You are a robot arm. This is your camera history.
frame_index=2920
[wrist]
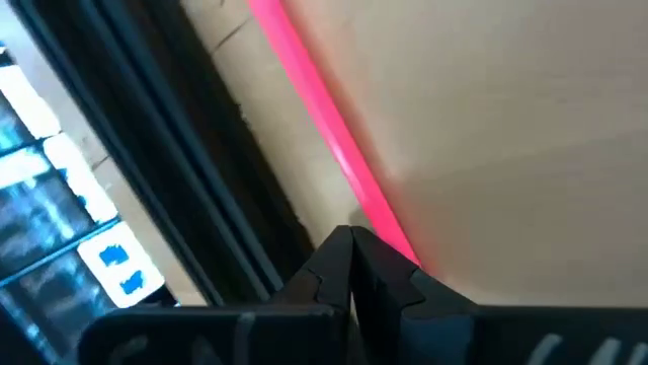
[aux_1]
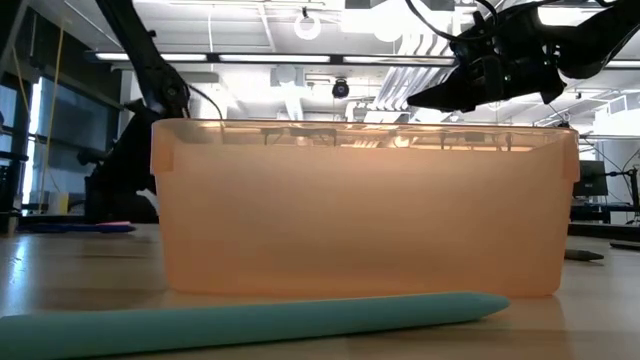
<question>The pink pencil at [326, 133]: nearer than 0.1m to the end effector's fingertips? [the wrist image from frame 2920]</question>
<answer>yep</answer>
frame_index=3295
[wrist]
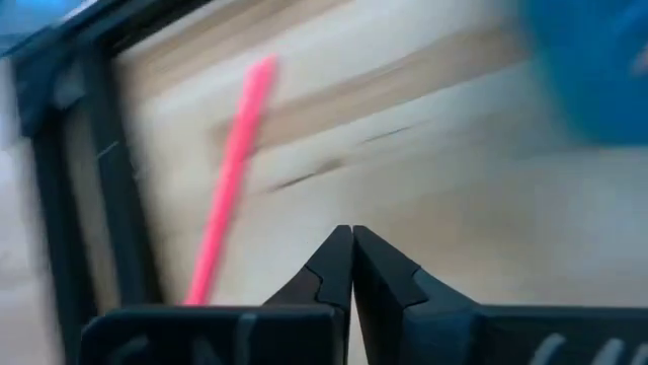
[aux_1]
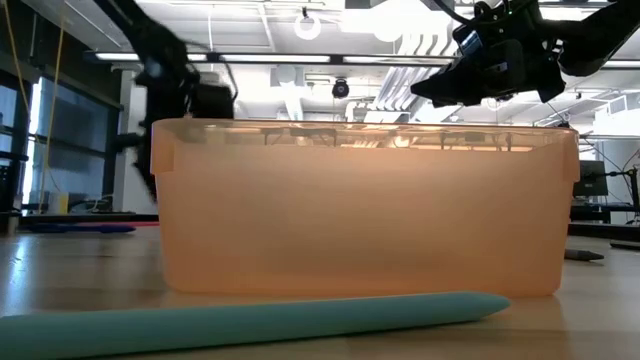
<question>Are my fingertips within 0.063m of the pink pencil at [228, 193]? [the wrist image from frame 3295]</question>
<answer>nope</answer>
